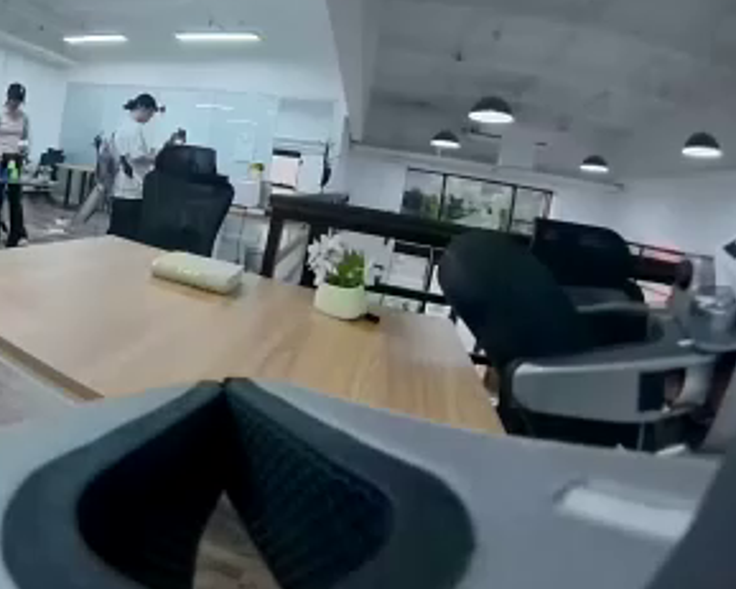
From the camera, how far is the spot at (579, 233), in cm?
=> approx. 112.0 centimeters
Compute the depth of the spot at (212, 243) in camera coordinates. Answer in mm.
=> approx. 1829 millimeters
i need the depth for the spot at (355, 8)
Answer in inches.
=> approx. 76.1 inches
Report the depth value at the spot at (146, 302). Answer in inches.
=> approx. 29.3 inches
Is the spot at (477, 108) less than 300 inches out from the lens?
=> yes
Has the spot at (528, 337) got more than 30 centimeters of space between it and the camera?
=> no
